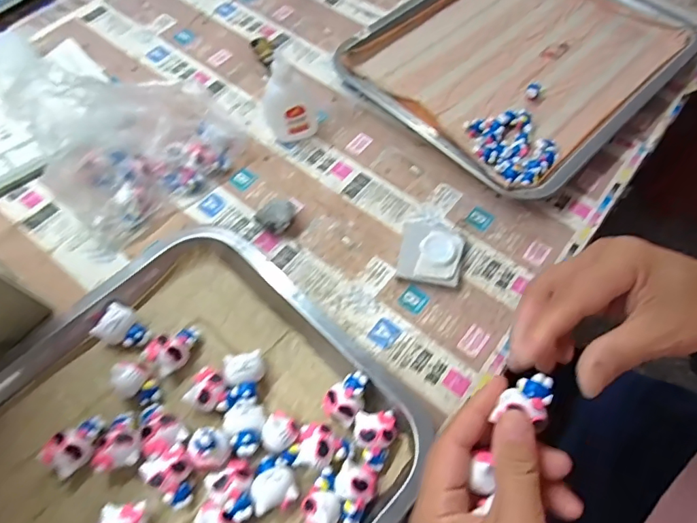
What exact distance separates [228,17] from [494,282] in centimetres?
41.5

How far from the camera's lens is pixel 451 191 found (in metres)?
0.421

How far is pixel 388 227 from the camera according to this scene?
408 millimetres

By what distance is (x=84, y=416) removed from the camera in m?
0.343

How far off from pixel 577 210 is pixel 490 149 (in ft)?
0.307

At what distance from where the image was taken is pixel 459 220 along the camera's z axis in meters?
0.407

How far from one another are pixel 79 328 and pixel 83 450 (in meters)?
0.093

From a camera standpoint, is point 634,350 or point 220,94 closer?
point 634,350

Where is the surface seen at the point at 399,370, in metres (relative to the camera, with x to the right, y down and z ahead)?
(0.038, 0.079, 0.346)

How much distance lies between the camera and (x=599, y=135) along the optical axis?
0.418 metres

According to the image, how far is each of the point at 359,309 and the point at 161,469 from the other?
0.165 metres

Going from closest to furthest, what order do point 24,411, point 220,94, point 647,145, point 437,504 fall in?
1. point 437,504
2. point 24,411
3. point 647,145
4. point 220,94

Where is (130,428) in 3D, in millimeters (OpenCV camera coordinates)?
(-140, 108, 327)

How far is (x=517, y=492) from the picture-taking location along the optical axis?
22.2 centimetres

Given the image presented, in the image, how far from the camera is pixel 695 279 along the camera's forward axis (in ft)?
0.797

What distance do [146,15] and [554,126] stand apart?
17.94 inches

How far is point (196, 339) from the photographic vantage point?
35.8cm

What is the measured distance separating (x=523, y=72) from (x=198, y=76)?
334mm

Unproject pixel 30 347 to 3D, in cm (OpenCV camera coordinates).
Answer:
(-23.0, 6.2, 37.4)

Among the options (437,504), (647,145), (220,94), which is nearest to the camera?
(437,504)

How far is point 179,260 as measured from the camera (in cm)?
39.3

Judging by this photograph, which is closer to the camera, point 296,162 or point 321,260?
point 321,260

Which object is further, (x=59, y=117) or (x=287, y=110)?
(x=287, y=110)
